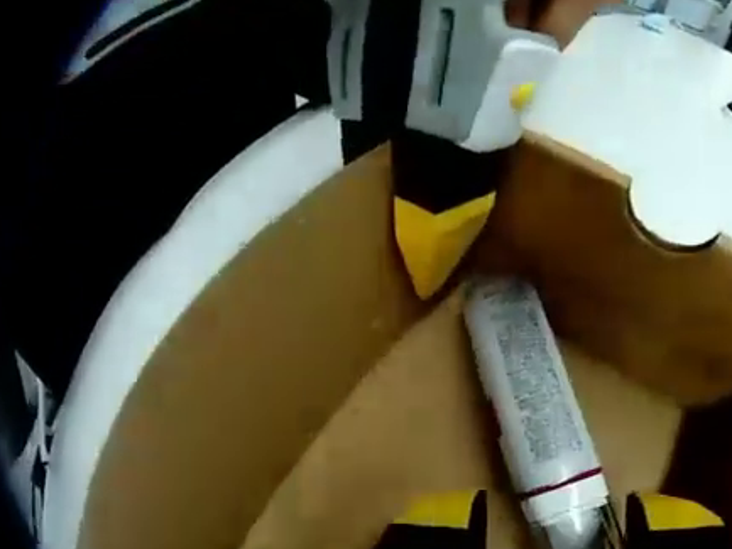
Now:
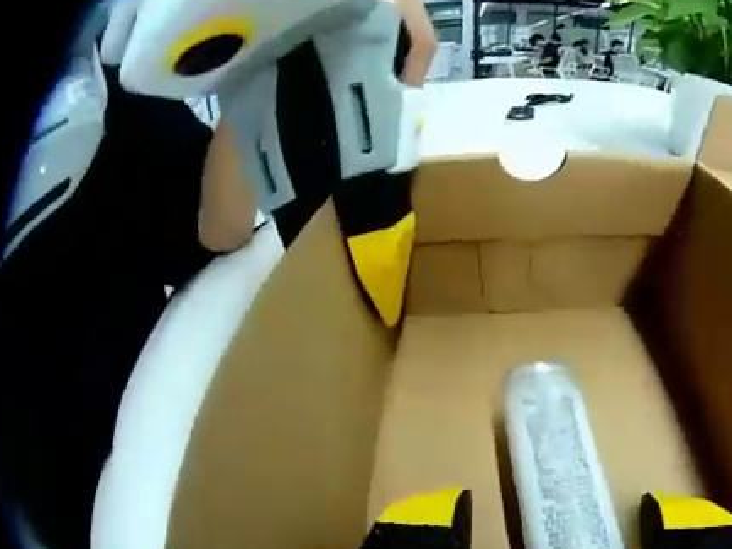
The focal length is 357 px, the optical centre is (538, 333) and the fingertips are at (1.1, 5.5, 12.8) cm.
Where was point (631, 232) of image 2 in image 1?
out of view
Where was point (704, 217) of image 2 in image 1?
out of view
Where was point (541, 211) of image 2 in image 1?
[647, 278]
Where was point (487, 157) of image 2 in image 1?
[615, 181]
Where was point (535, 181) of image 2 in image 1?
[659, 243]
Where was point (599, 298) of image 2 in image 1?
[664, 389]
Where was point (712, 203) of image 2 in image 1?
out of view
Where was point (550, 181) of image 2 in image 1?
[675, 256]
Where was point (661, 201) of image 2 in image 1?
out of view
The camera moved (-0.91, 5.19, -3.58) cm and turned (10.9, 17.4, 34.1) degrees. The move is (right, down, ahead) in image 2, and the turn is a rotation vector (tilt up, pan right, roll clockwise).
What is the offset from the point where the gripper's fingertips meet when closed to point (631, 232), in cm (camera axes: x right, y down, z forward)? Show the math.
Same point in image 1: out of view, so can't triangulate
Depth ≈ 16.6 cm
Right of the camera ≈ 4.5 cm
Down from the camera ≈ -5.0 cm
From the fingertips = (right, down, depth) - fingertips = (4.5, -5.0, 16.6) - (1.1, 5.5, 12.8) = (3.4, -10.5, 3.8) cm
Would the fingertips close on that exact spot? no
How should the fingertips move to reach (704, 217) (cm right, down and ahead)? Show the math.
Same point in image 1: out of view, so can't triangulate
Depth ≈ 14.5 cm
Right of the camera ≈ 7.6 cm
Down from the camera ≈ -5.3 cm
From the fingertips = (right, down, depth) - fingertips = (7.6, -5.3, 14.5) - (1.1, 5.5, 12.8) = (6.5, -10.8, 1.7) cm
Would the fingertips close on that exact spot? no
